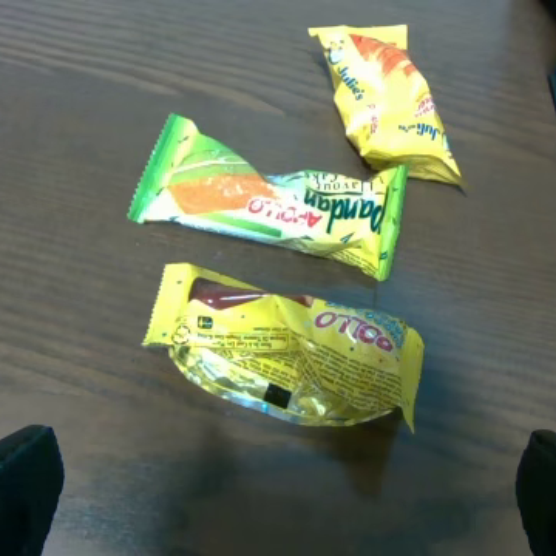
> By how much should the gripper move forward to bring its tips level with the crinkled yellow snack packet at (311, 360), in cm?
Approx. 8 cm.
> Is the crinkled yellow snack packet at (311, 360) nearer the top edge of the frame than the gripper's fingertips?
Yes.
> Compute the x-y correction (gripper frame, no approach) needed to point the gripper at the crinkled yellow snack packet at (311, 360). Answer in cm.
Right by 1 cm and down by 4 cm.
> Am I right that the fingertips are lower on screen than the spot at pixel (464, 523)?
No.
